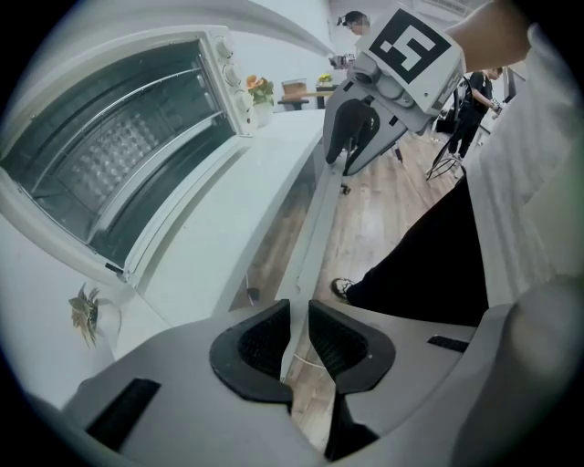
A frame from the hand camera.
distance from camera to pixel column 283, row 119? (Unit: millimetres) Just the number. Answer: 359
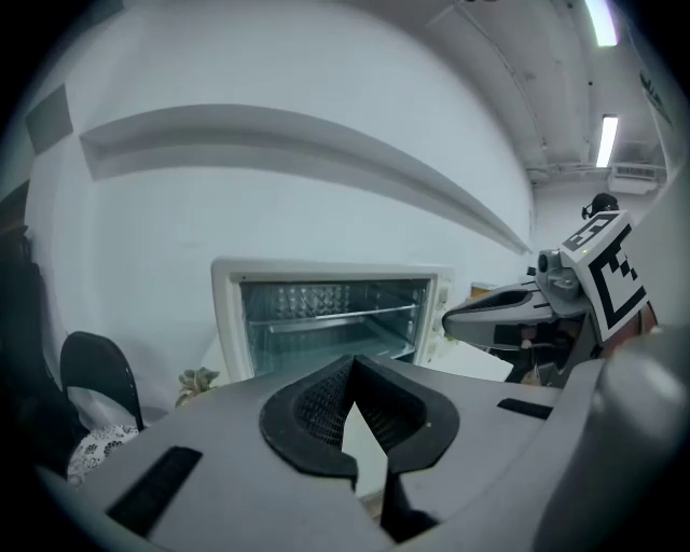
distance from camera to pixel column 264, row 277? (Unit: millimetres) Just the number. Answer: 167
